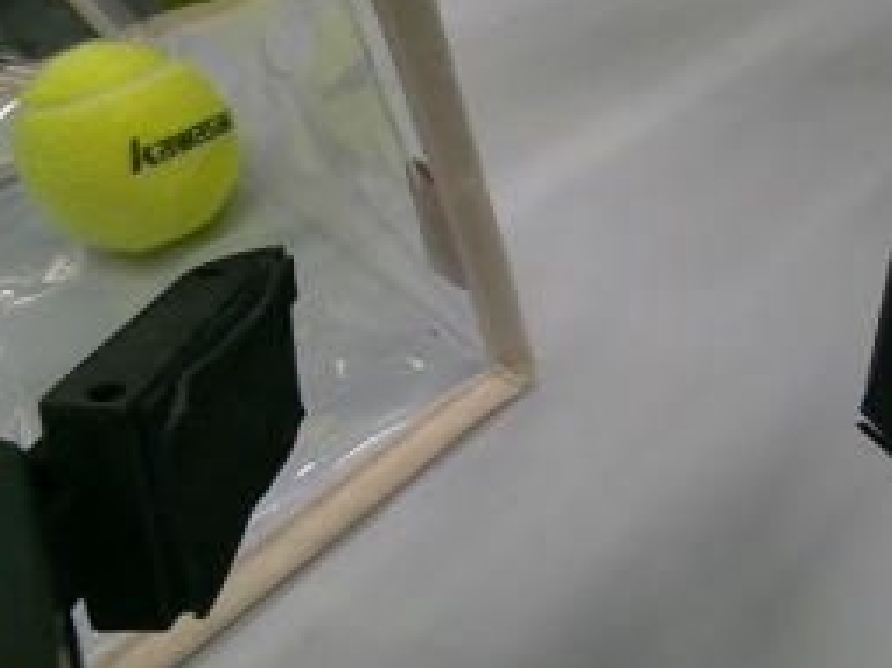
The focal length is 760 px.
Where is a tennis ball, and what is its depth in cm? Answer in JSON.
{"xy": [120, 124], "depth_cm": 22.2}
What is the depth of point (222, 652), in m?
0.151
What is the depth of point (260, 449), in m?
0.088
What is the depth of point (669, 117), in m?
0.292
